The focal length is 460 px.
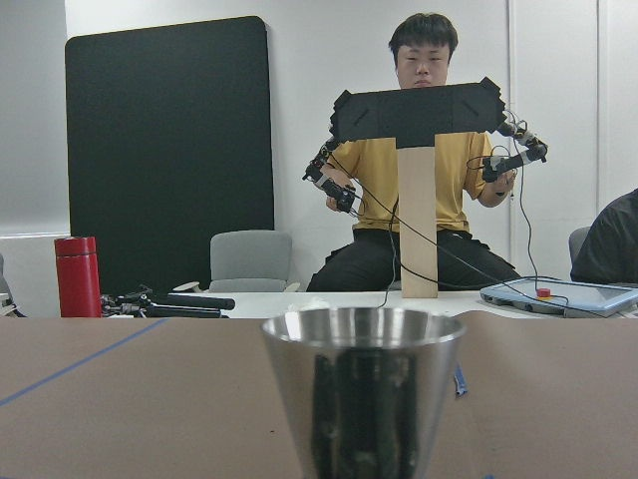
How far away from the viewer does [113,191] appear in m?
2.58

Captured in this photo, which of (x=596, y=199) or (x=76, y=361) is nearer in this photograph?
(x=76, y=361)

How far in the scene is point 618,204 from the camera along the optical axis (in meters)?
1.51

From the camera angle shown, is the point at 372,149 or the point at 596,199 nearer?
the point at 372,149

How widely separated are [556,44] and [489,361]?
2375 mm

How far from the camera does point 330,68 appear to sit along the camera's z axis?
2464 millimetres

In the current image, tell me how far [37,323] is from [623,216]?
162.0cm

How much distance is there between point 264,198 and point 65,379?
2.04m

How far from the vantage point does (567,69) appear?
2311mm

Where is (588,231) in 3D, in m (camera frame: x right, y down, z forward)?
(0.921, -0.038, 1.585)

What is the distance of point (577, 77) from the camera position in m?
2.31

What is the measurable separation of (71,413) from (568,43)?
104.43 inches

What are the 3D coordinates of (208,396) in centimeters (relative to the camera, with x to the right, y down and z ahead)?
(-9.8, 13.7, 41.1)

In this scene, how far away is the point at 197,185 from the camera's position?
2513 millimetres

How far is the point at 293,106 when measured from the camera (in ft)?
8.20

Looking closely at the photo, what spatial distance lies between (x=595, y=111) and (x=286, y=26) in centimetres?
164.2

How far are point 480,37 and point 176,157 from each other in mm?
1705

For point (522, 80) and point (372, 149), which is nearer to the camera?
point (372, 149)

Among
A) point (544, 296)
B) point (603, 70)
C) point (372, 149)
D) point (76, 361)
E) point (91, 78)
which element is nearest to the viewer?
point (76, 361)

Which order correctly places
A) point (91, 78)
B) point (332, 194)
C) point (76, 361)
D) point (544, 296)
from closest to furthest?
point (76, 361), point (544, 296), point (332, 194), point (91, 78)

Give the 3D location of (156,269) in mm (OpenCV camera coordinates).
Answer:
(-906, 154, 2568)

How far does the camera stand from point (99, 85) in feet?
8.39

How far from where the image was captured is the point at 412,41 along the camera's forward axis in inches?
57.84
